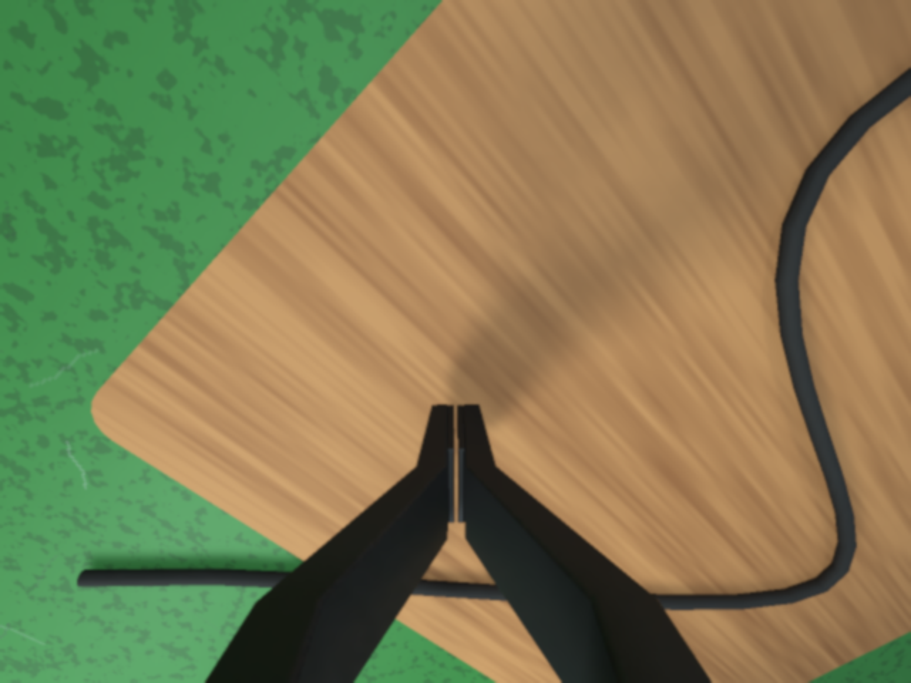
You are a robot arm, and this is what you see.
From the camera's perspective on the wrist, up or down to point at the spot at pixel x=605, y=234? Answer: The gripper should go up.
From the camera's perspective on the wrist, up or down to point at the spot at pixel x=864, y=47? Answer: The gripper should go up.
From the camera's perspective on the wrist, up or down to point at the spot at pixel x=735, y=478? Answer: The gripper should go down.
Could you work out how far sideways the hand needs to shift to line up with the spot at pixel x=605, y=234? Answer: I'd say 35 millimeters to the right.
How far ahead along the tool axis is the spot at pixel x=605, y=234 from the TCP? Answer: About 6 millimeters, forward only.
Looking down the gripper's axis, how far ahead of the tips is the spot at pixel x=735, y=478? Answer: 13 millimeters forward.
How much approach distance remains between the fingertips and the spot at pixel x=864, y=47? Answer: Roughly 6 millimeters ahead of the tips.
